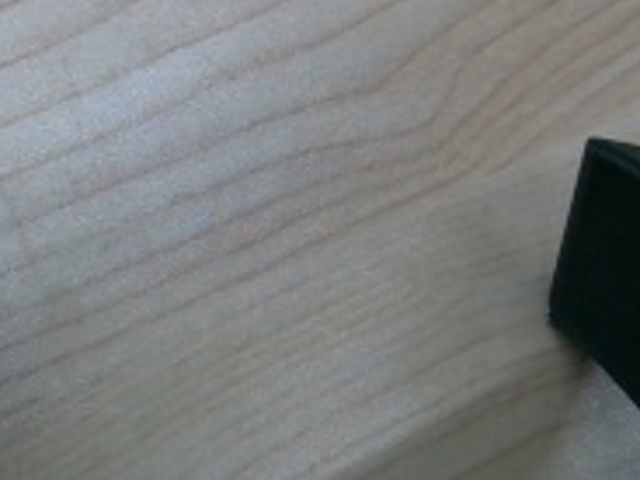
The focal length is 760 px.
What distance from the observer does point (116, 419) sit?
0.308ft

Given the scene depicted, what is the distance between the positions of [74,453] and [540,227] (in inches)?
2.80

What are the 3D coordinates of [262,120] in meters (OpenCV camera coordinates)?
(-0.009, -0.018, 0.111)

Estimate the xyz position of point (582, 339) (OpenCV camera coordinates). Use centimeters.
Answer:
(3.1, 1.2, 9.9)

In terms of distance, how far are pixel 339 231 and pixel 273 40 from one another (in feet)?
0.104

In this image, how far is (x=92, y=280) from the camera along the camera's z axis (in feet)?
0.322

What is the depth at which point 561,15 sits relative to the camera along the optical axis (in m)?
0.127

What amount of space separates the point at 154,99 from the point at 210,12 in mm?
17

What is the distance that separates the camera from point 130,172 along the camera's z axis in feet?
0.341

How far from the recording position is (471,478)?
0.334 feet

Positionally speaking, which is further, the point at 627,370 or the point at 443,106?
the point at 443,106

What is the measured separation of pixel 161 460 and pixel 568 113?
0.078 meters

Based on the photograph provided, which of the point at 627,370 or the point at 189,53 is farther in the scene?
the point at 189,53

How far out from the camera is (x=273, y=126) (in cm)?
11.1

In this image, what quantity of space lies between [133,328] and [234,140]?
0.031m

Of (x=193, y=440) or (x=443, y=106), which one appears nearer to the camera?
(x=193, y=440)

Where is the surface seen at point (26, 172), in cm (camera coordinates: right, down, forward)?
(-4.1, -0.9, 10.1)

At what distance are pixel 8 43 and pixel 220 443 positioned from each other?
0.065 metres

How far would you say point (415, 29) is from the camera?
0.396ft

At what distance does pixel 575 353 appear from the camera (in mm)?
110

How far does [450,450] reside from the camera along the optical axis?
10.2cm
